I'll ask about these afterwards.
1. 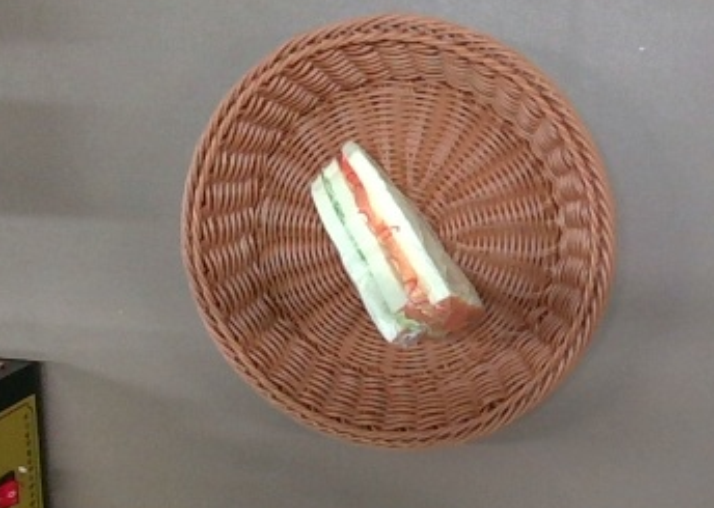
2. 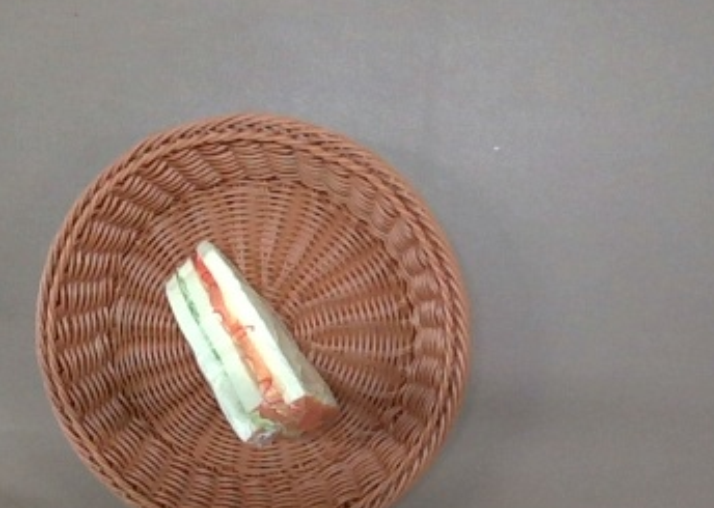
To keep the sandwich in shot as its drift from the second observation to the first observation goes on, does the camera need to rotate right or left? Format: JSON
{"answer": "right"}

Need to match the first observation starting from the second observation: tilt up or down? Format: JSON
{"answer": "down"}

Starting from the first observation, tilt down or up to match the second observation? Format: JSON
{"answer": "up"}

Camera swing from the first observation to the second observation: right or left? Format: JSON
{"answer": "right"}

